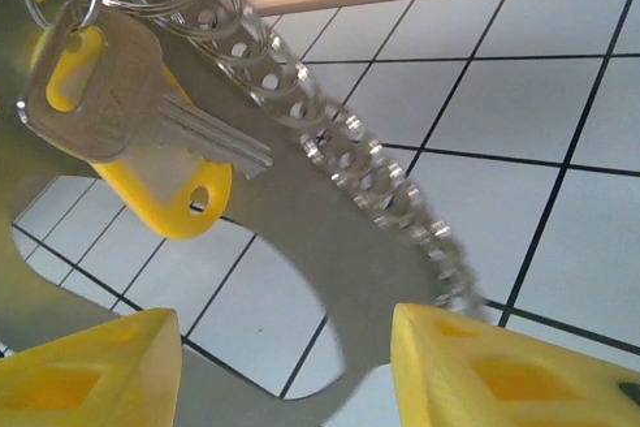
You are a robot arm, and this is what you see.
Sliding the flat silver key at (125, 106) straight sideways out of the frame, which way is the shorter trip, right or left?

Left.

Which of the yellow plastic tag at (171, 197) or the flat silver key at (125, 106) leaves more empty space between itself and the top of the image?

The yellow plastic tag.

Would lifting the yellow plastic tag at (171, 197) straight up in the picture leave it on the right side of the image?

No.

